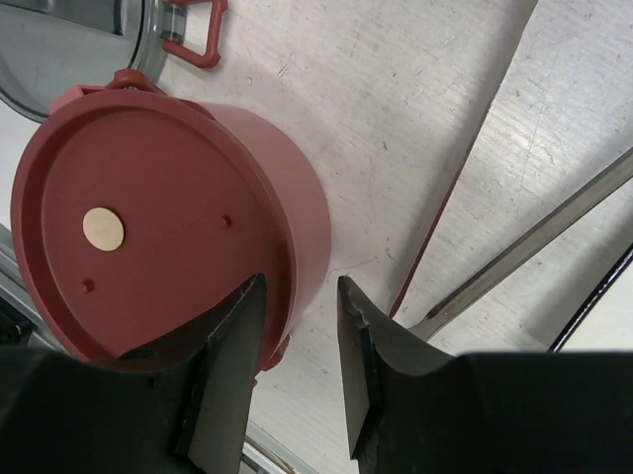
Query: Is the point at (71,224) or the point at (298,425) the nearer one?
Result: The point at (71,224)
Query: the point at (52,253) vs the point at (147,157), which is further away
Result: The point at (52,253)
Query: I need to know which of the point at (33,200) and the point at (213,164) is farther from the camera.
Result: The point at (33,200)
